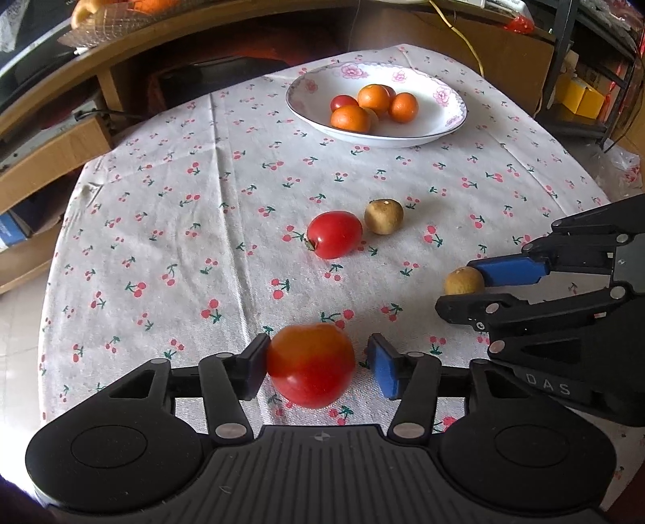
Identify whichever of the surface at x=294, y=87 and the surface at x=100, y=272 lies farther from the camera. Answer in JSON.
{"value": "surface at x=294, y=87"}
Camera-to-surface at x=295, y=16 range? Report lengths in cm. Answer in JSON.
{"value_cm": 41.1}
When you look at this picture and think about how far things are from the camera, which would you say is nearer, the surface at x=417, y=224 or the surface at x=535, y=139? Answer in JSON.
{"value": "surface at x=417, y=224"}
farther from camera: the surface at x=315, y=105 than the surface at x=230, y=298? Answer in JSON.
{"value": true}
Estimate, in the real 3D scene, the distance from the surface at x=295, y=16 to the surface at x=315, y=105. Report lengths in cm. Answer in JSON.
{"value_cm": 32.5}
